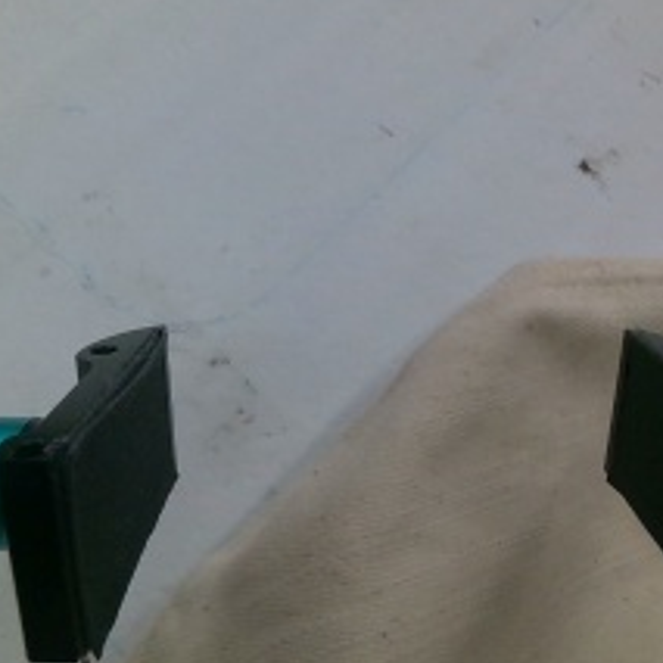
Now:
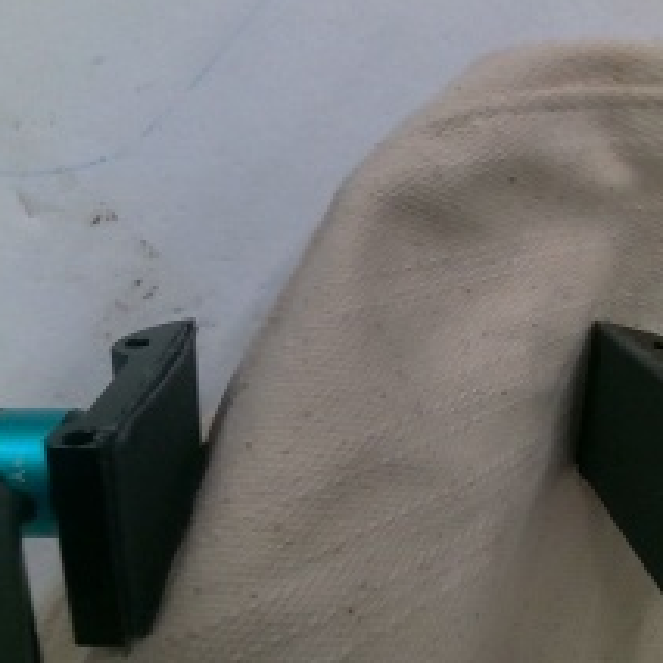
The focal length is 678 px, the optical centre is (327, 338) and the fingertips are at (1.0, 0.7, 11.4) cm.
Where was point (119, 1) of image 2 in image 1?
[244, 208]
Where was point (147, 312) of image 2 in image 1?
[245, 434]
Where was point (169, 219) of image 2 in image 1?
[267, 367]
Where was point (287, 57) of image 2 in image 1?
[363, 260]
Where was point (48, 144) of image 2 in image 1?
[183, 304]
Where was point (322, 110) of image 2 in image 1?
[385, 300]
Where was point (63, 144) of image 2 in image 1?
[194, 305]
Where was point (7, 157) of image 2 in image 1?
[152, 309]
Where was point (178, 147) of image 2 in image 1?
[278, 315]
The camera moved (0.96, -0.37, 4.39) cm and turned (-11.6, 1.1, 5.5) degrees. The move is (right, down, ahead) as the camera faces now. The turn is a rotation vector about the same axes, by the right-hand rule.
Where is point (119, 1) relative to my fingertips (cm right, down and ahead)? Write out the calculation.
Same point in image 1: (244, 208)
Lens distortion: small
Corrected for the turn = (244, 208) rotated by (11.6, -1.1, -5.5) degrees = (205, 67)
Parallax in x = 205 − 119 = 86 px
Pixels from centre = 205 − 327 = -122 px
Depth = (focal length × move right − pixels from centre × move ahead) / parallax = (678 × 0.96 − (-122) × 4.39) / 86 = (650.88 − (-535.58)) / 86 = 1186.46 / 86 = 13.8 cm
Right of the camera = (x − centre x) × depth / focal length = (119 − 327) × 13.8 / 678 = -4.2 cm
Down from the camera = (y − centre y) × depth / focal length = (1 − 338) × 13.8 / 678 = -6.9 cm
Offset = (right, down, depth) − fingertips = (-4.2, -6.9, 13.8) − (1.0, 0.7, 11.4) = (-5.2, -7.6, 2.4) cm
Between the fingers? no
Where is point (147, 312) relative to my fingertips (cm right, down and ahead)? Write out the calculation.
Same point in image 1: (245, 434)
Lens distortion: small
Corrected for the turn = (245, 434) rotated by (11.6, -1.1, -5.5) degrees = (236, 304)
Parallax in x = 236 − 147 = 89 px
Pixels from centre = 236 − 327 = -91 px
Depth = (focal length × move right − pixels from centre × move ahead) / parallax = (678 × 0.96 − (-91) × 4.39) / 89 = (650.88 − (-399.49)) / 89 = 1050.37 / 89 = 11.8 cm
Right of the camera = (x − centre x) × depth / focal length = (147 − 327) × 11.8 / 678 = -3.1 cm
Down from the camera = (y − centre y) × depth / focal length = (312 − 338) × 11.8 / 678 = -0.5 cm
Offset = (right, down, depth) − fingertips = (-3.1, -0.5, 11.8) − (1.0, 0.7, 11.4) = (-4.1, -1.2, 0.4) cm
Between the fingers? maybe
